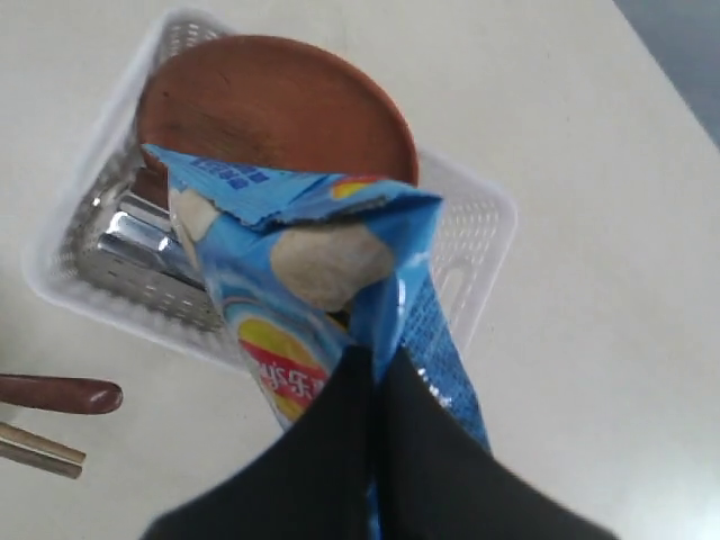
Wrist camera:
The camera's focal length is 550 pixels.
> point (693, 109) vs point (60, 460), which is further away
Point (693, 109)
> point (689, 379) vs point (205, 503), which is further away
Point (689, 379)
> point (421, 21) vs point (584, 320), which is further away
Point (584, 320)
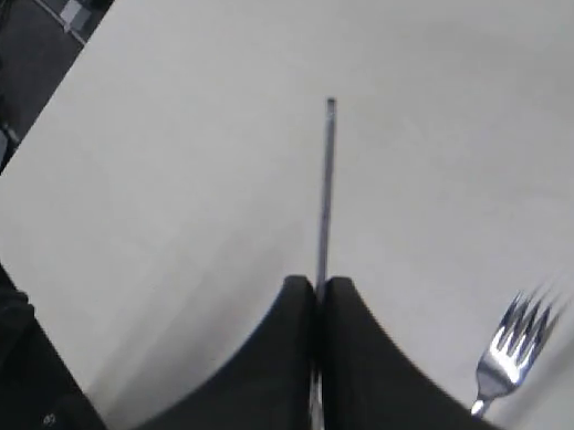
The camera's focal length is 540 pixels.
> point (40, 223) vs point (452, 103), which is further away
Point (40, 223)
> point (438, 315) vs point (198, 72), which is further away
Point (198, 72)
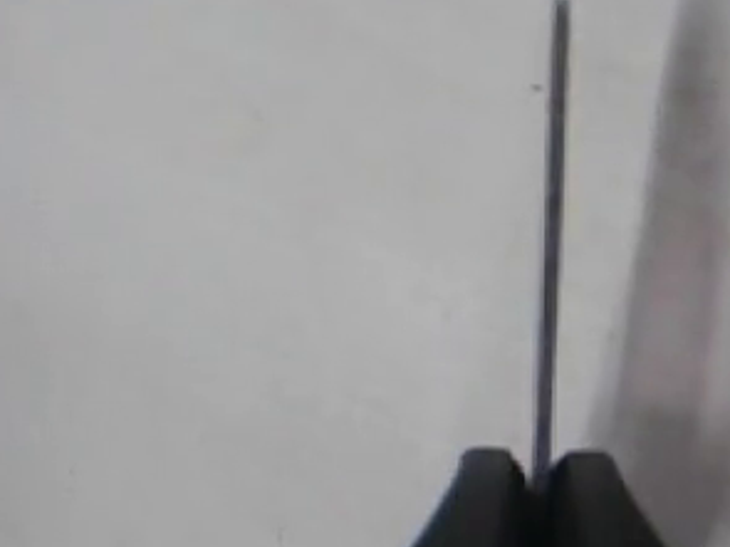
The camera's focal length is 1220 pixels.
> point (194, 308) vs point (597, 360), which is further away
Point (194, 308)
> point (441, 436) vs point (100, 523), which is further away
Point (100, 523)
